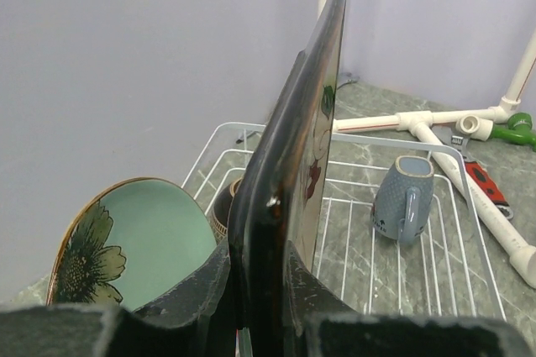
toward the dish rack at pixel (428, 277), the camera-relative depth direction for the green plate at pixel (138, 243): farther
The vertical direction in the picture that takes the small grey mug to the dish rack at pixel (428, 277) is down.
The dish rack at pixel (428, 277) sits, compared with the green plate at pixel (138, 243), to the right in the photo.
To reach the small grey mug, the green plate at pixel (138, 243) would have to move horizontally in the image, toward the right.
